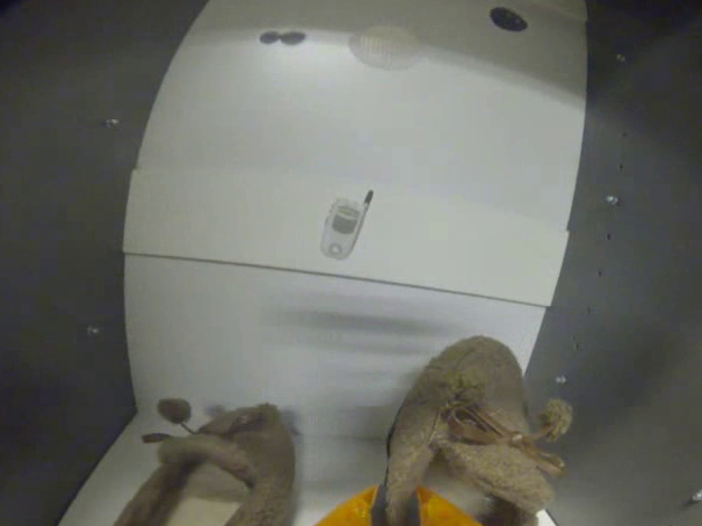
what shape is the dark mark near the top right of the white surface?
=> It's an oval.
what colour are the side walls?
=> They're dark grey.
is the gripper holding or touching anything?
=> An orange piece at the bottom edge, likely part of the gripper, looks to be up against the fuzzy brown shoe on the right, but I can't tell if it's gripping it.
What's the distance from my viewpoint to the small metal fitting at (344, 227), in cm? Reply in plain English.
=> Close to 27.0 cm.
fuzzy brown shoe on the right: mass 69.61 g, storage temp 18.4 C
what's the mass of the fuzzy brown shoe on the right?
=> It's listed as 69.61 g.
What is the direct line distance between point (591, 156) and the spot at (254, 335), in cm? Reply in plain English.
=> approx 31.5 cm
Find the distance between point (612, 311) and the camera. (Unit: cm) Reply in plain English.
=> Roughly 20.8 cm.
